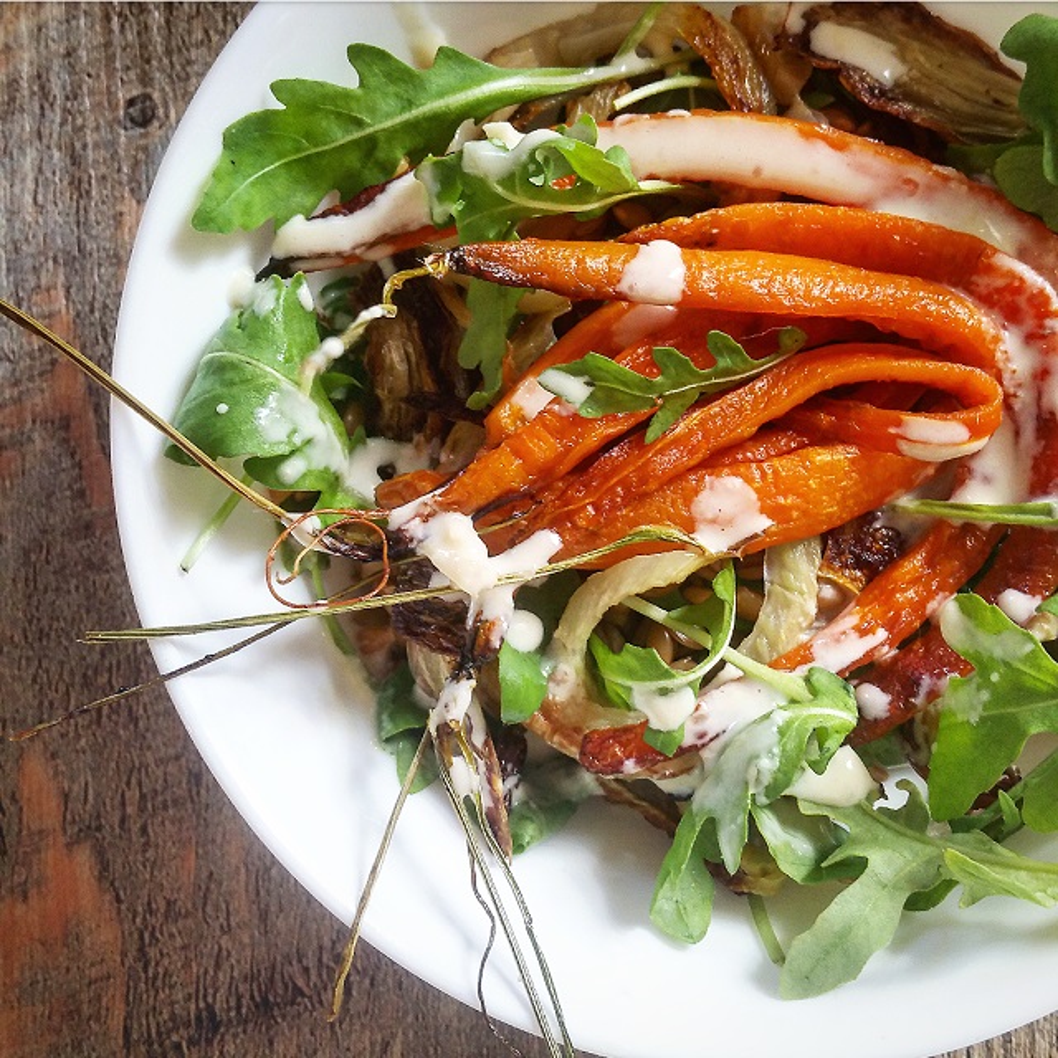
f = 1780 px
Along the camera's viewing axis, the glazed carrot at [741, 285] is 378 mm out.
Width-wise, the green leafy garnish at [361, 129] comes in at 29 mm.
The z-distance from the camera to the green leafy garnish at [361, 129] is 397 mm.
